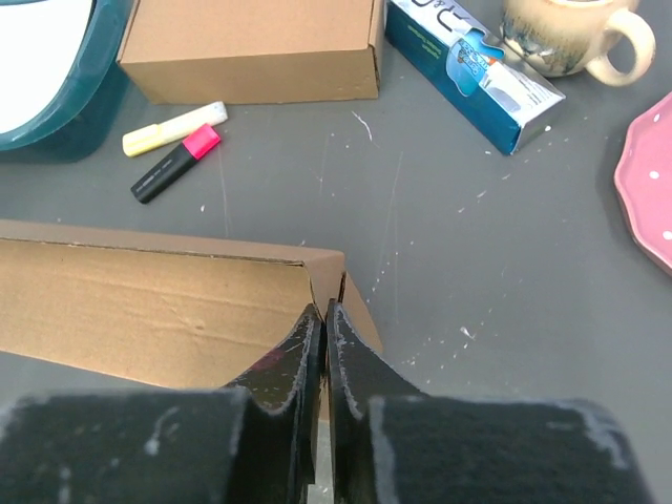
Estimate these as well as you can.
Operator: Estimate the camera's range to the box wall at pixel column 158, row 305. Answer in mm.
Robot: About 202 mm.
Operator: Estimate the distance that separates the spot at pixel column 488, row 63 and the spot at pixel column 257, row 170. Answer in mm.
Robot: About 232 mm.
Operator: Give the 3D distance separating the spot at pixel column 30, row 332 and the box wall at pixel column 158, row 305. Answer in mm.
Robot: About 73 mm.
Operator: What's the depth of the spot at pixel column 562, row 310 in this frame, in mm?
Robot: About 318 mm.
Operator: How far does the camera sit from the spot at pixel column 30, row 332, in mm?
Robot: About 211 mm.
